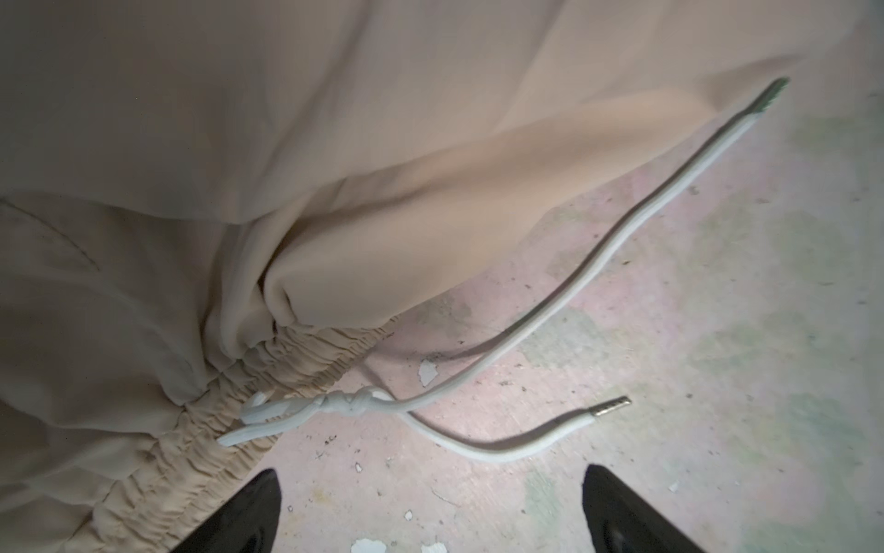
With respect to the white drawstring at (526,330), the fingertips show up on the left side of the frame.
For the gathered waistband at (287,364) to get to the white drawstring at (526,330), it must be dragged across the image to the right.
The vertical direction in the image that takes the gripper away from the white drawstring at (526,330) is down.
